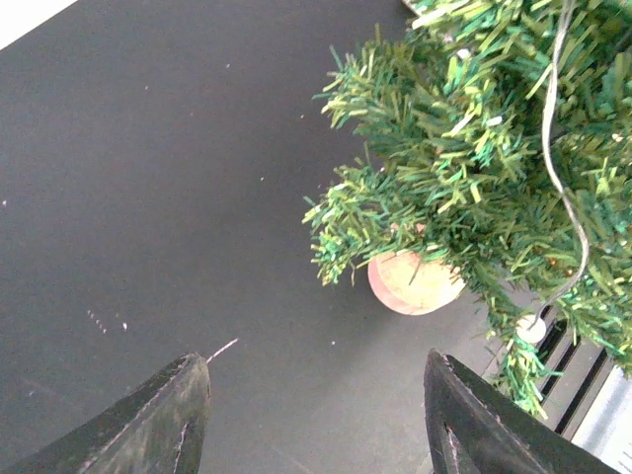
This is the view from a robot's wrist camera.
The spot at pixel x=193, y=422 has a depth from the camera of 8.4 centimeters.
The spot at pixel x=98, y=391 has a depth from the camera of 37.8 centimeters.
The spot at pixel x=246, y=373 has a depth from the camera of 38.9 centimeters.
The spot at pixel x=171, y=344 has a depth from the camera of 39.5 centimeters.
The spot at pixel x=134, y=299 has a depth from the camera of 40.7 centimeters.
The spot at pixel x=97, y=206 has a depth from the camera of 43.7 centimeters.
